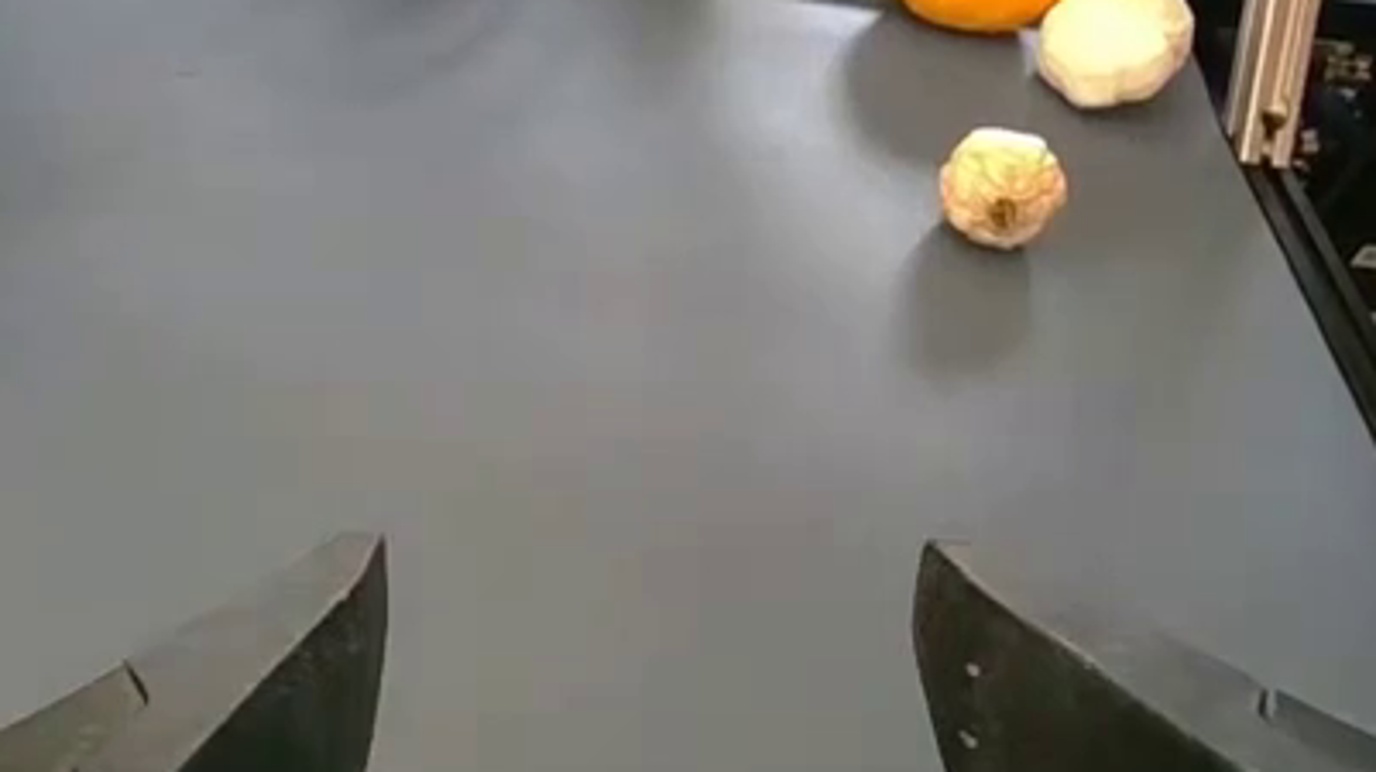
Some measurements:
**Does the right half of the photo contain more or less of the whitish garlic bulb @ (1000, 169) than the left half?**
more

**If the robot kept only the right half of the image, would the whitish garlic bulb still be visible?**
yes

